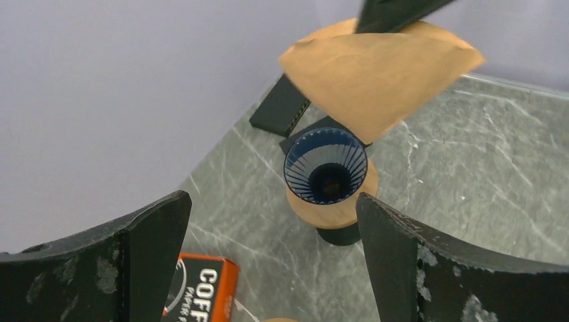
depth reading for the orange coffee filter box: 45 cm
more distant: the blue ribbed dripper or the brown paper coffee filter near [370, 76]: the blue ribbed dripper
the blue ribbed dripper aperture needed: 10 cm
the round wooden stand near [333, 218] distance from viewpoint: 35 cm
